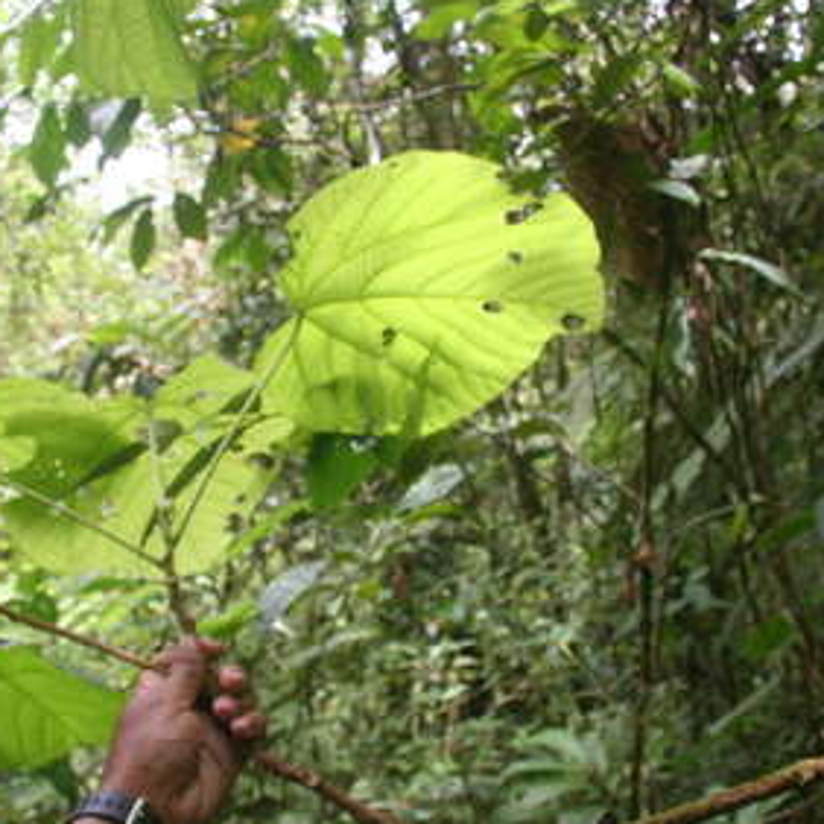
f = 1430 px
### Estimate depth: the wristwatch located at (130, 822). I need it in cm.
about 85.7 cm

### How far apart are the large green leaf located at (425, 293) and the wristwatch located at (130, 822) in real space, point to point in cm?
about 36.2 cm

### Now find how far the spot at (18, 743) is from the spot at (325, 466). I need it in cm.
about 26.7 cm

### depth of the large green leaf located at (425, 293)
I need it in cm.
about 79.6 cm

### What's the depth to the spot at (325, 466) in cm?
about 87.5 cm

